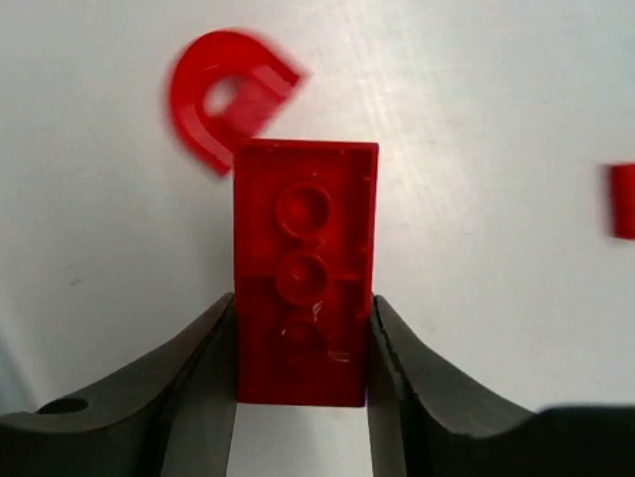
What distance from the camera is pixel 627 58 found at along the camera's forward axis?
8.70 inches

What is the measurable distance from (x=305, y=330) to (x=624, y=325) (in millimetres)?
172

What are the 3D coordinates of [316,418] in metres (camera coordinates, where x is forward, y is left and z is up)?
(0.222, 0.000, -0.074)

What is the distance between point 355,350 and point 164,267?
107mm

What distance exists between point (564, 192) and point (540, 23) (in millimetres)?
68

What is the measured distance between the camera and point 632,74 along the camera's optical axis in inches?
8.73

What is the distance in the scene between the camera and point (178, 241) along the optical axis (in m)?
0.21

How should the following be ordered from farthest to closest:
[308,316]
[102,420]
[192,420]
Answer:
1. [308,316]
2. [192,420]
3. [102,420]

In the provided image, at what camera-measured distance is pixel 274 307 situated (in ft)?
0.42

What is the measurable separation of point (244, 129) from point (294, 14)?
50 millimetres

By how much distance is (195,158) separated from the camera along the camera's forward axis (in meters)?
0.21

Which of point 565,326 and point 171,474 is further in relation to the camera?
point 565,326

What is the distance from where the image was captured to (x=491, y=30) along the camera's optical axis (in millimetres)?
214

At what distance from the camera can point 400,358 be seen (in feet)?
0.32

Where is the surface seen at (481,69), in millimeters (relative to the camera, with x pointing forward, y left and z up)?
(215, -65, 67)

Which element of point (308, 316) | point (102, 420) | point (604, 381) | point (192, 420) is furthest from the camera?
point (604, 381)

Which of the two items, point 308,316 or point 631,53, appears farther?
point 631,53

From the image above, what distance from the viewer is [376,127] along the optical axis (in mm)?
214

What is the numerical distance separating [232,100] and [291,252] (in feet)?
0.29

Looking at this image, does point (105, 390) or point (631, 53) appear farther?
point (631, 53)

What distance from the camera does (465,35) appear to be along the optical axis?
8.41 inches

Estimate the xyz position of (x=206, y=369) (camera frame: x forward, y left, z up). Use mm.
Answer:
(98, 20, -23)

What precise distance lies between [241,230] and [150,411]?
0.06 meters
